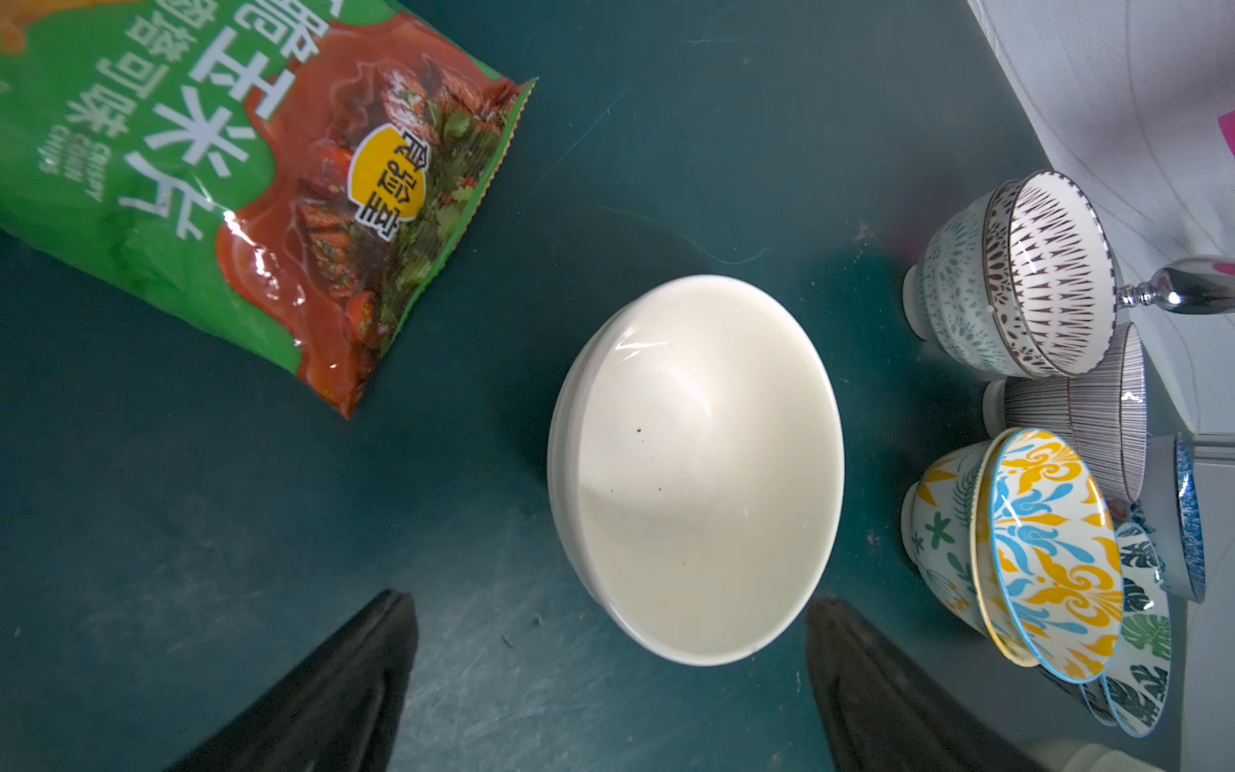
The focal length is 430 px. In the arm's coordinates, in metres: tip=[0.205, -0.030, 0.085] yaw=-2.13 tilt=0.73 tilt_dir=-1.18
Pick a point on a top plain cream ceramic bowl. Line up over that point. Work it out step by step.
Top plain cream ceramic bowl: pixel (696, 451)
Where the gripper would land: (517, 539)
Error right in the image ~ 0.078 m
Error up in the image ~ 0.029 m
Image right, in the arm's axes = (cos(yaw), sin(yaw)) = (cos(-2.13), sin(-2.13)) = (-0.531, -0.848)
Image up, in the arm's axes = (-sin(yaw), cos(yaw)) = (0.848, -0.531)
Move = error right * image right + error up * image up = 0.078 * (-0.531, -0.848) + 0.029 * (0.848, -0.531) = (-0.017, -0.082) m
Goal = tip + move = (0.205, -0.030) + (-0.017, -0.082) = (0.188, -0.112) m
Distance to move = sqrt((-0.017)**2 + (-0.082)**2) = 0.084 m
Lined up before moving (within 0.02 m)? 0.084 >= 0.02, so no
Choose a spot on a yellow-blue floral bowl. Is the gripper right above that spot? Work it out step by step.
Yellow-blue floral bowl: pixel (1052, 532)
Where the gripper would land: (517, 539)
Error right in the image ~ 0.306 m
Error up in the image ~ -0.019 m
Image right, in the arm's axes = (cos(yaw), sin(yaw)) = (cos(-2.13), sin(-2.13)) = (-0.531, -0.848)
Image up, in the arm's axes = (-sin(yaw), cos(yaw)) = (0.848, -0.531)
Move = error right * image right + error up * image up = 0.306 * (-0.531, -0.848) + (-0.019) * (0.848, -0.531) = (-0.179, -0.249) m
Goal = tip + move = (0.205, -0.030) + (-0.179, -0.249) = (0.026, -0.279) m
Distance to move = sqrt((-0.179)**2 + (-0.249)**2) = 0.307 m
Lined up (within 0.02 m)? 0.307 >= 0.02, so no
